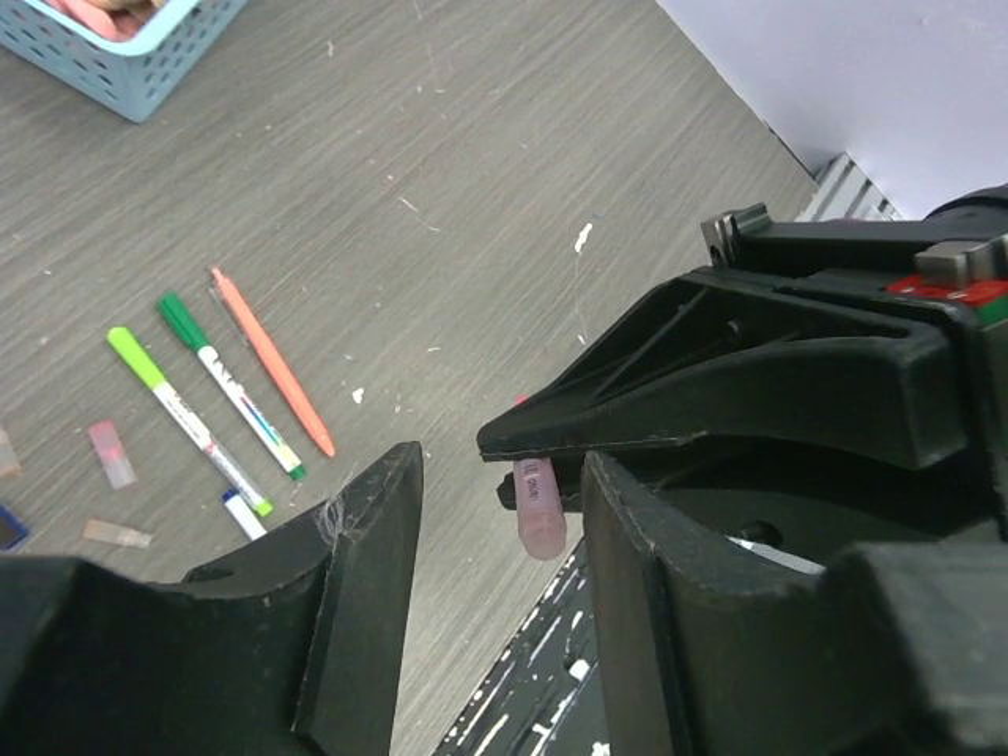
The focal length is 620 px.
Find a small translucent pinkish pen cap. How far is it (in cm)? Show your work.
Location: (103, 433)
Edges: (98, 422), (125, 485)
Size in pixels = sqrt((125 - 98)^2 + (485 - 422)^2) = 69 px
Physical size: about 4.0 cm
Depth = focal length * physical size / size in pixels = 620 * 4.0 / 69 = 35.9 cm
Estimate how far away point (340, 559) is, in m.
0.080
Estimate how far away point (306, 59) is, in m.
0.462
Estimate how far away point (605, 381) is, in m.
0.171
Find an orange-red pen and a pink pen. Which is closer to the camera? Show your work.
Orange-red pen: at (229, 292), depth: about 39.6 cm
Pink pen: at (537, 495), depth: about 15.3 cm
Comparison: 15.3 < 39.6
Answer: pink pen
